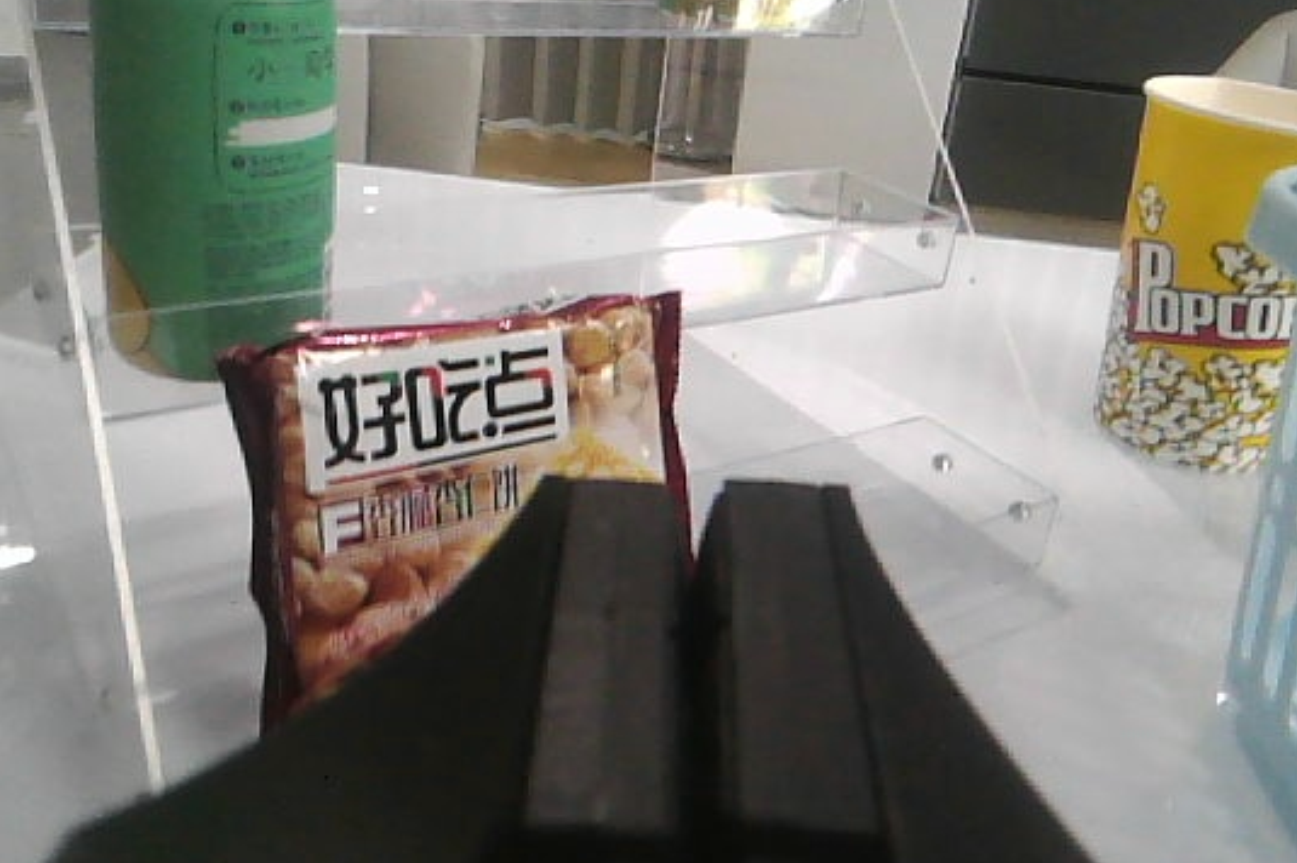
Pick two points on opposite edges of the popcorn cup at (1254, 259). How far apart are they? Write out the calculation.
Real size ~ 19.7 cm
Edges: (1219, 472), (1283, 89)
Apparent size = sqrt((1283 - 1219)**2 + (472 - 89)**2) = 388 px
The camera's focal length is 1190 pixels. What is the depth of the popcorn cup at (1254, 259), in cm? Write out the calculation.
Distance from the camera = focal length * real size / apparent size = 1190 * 19.7 / 388 = 60.4 cm
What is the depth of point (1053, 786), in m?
0.383
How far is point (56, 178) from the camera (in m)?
0.325
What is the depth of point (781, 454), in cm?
57.3
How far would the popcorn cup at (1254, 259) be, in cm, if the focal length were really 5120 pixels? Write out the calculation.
Distance from the camera = focal length * real size / apparent size = 5120 * 19.7 / 388 = 260.0 cm
